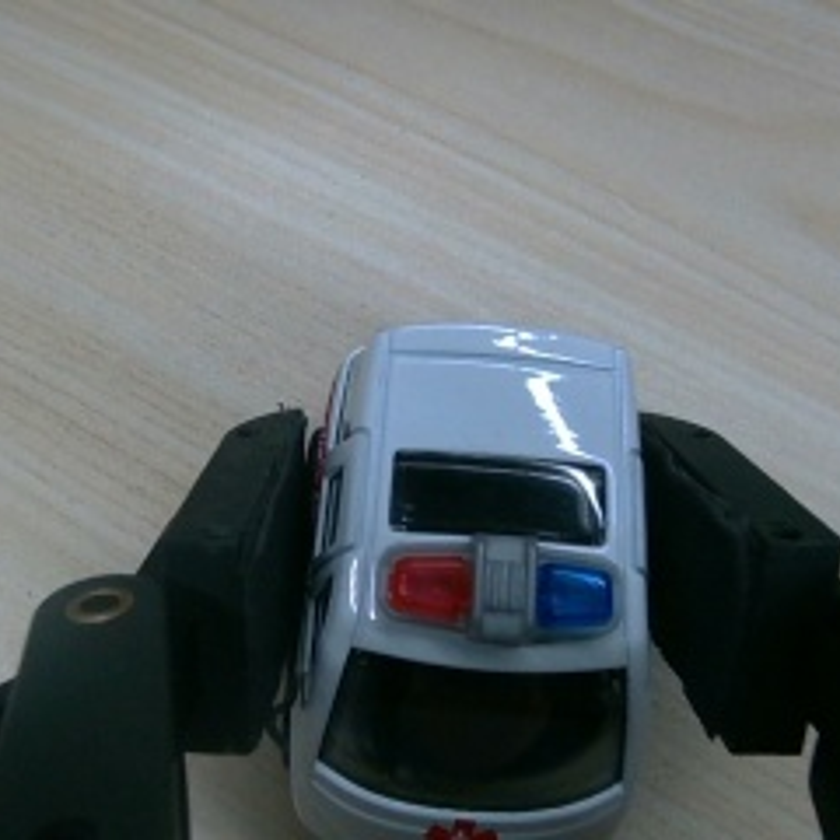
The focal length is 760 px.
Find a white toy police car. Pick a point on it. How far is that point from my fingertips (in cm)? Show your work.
Where the fingertips would meet: at (461, 463), depth: about 11.2 cm
White toy police car: at (470, 670), depth: about 6.9 cm
Ahead = object depth - fingertip depth = 6.9 - 11.2 = -4.3 cm
Right of the fingertips: about -0.2 cm
Down from the fingertips: about 1.6 cm
Total distance = sqrt(ahead^2 + right^2 + down^2) = sqrt((-4.3)^2 + (-0.2)^2 + 1.6^2) = 4.6 cm
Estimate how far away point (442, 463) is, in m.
0.074
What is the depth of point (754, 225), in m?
0.133
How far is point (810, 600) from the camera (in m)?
0.069
